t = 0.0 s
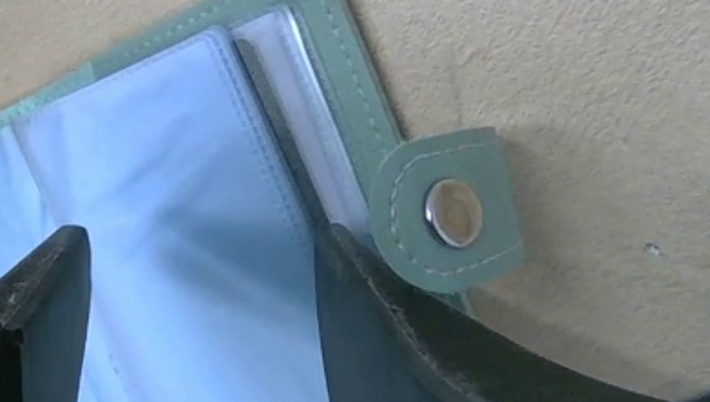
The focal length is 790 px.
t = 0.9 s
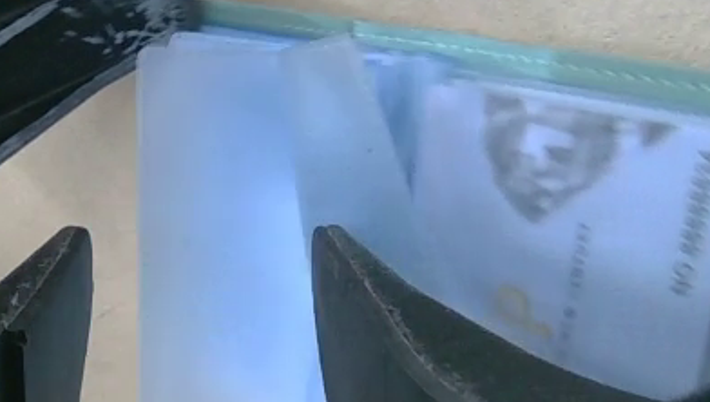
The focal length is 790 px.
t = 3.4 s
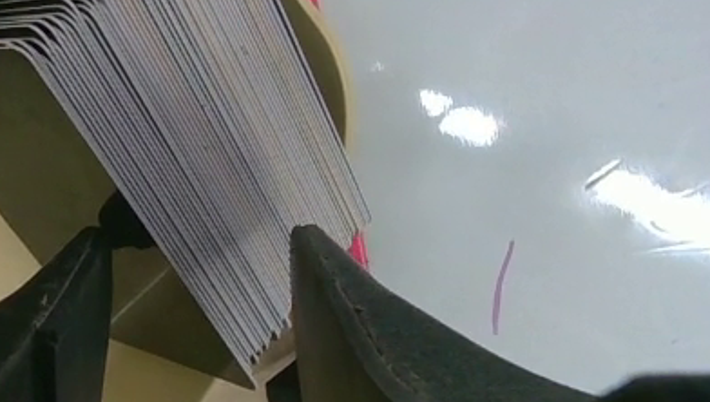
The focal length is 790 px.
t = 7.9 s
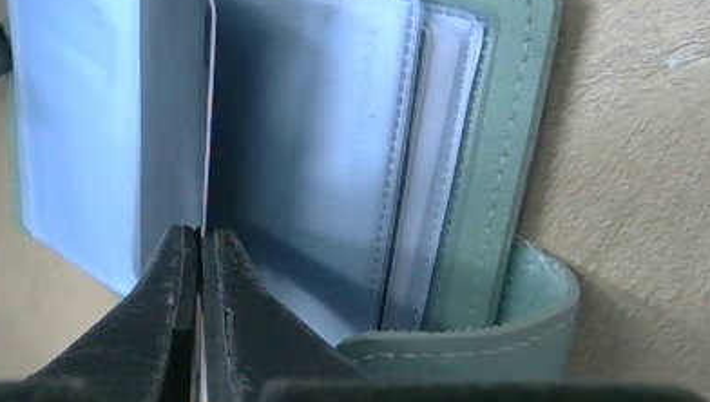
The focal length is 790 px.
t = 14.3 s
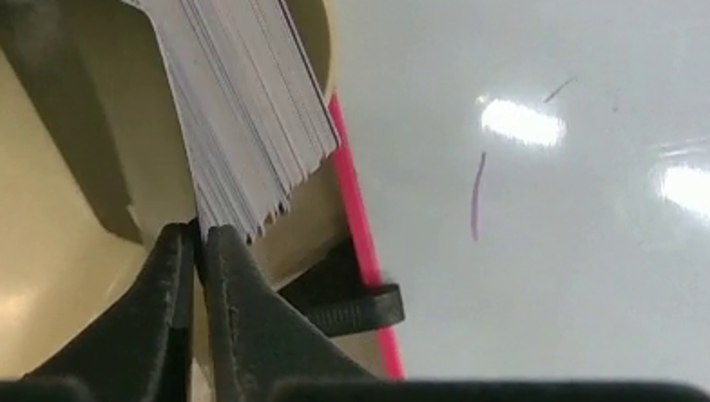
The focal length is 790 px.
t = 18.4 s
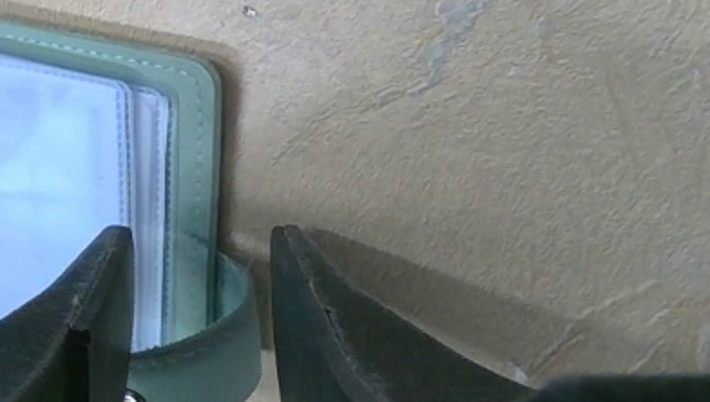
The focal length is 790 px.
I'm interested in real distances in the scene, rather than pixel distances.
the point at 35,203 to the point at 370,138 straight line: 7.5 cm
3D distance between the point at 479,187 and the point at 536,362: 3.4 cm
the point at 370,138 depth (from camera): 13.9 cm
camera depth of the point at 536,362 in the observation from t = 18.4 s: 14.6 cm
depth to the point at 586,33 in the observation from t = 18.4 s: 12.1 cm
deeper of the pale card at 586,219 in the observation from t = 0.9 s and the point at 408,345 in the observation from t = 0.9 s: the pale card at 586,219 in the observation from t = 0.9 s
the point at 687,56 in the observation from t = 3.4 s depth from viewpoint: 20.6 cm
